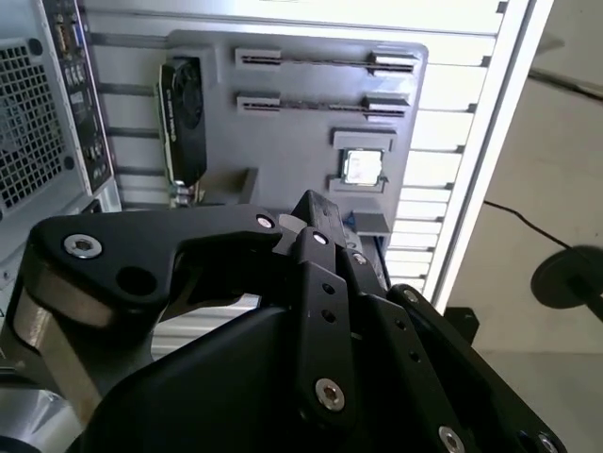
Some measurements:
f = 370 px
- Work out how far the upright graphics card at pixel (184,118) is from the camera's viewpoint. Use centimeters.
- 27.4 cm.
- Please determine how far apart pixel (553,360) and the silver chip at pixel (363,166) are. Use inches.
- 74.5 in.
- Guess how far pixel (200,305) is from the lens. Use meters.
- 0.098 m.
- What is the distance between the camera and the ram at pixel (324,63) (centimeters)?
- 30.8 cm.
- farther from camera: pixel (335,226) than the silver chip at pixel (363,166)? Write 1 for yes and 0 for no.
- 0
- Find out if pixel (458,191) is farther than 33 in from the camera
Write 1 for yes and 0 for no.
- 0
